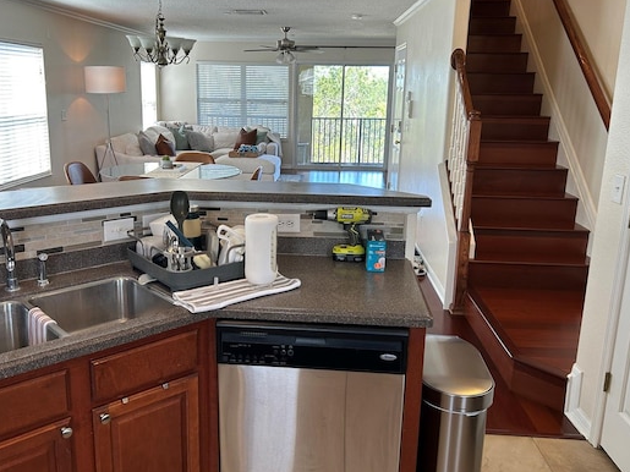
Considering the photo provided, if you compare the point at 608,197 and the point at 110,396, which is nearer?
the point at 110,396

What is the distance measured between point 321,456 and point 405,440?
0.90 ft

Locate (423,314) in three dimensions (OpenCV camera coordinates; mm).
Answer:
(324, 235, 1698)

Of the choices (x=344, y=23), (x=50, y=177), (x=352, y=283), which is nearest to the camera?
(x=352, y=283)

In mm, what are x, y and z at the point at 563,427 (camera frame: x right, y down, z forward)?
(1159, 894, 2707)

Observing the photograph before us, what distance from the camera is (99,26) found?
7.33 metres

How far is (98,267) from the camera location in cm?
203

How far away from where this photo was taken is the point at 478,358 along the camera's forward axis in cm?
206

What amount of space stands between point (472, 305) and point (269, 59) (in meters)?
7.95

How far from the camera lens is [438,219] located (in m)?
4.37

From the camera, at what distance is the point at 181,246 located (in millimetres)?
1895

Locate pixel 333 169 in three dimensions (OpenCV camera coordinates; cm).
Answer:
(35, -128, 1072)

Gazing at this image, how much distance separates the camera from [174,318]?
1.63 metres

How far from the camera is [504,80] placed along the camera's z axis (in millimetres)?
5126

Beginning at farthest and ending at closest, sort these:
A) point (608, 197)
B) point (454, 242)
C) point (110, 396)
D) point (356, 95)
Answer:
point (356, 95)
point (454, 242)
point (608, 197)
point (110, 396)

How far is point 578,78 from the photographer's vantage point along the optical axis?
4.36 m

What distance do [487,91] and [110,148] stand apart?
4.79m

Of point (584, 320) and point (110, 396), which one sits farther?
point (584, 320)

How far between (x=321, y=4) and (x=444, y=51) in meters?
1.86

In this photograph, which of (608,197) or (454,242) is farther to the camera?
(454,242)

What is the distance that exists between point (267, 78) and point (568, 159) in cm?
724

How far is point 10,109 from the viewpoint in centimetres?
536

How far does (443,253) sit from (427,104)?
1.58m
